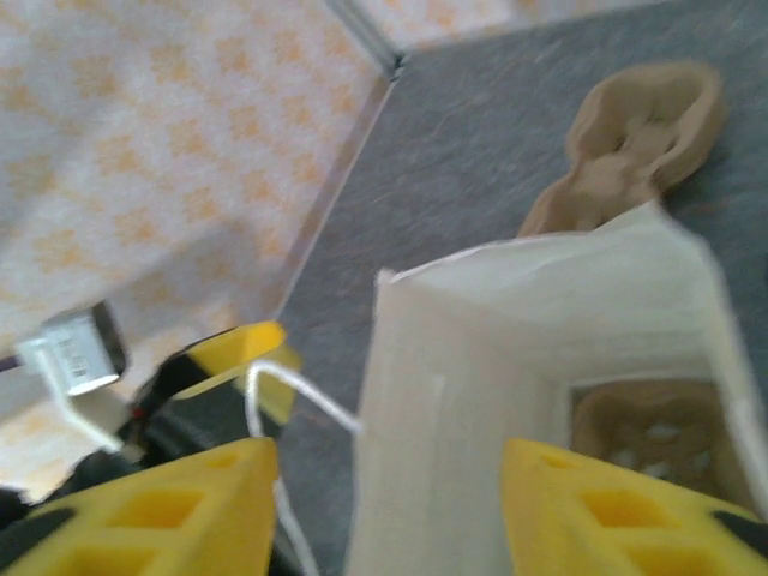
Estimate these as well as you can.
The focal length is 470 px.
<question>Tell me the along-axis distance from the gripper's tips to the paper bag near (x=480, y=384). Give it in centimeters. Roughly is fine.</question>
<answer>Around 14cm forward.</answer>
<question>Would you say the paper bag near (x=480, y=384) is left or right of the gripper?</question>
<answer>From what I can see, right.</answer>
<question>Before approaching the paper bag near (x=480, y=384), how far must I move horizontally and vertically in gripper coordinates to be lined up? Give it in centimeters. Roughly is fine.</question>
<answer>It's 5cm right and 9cm down in the gripper's frame.</answer>
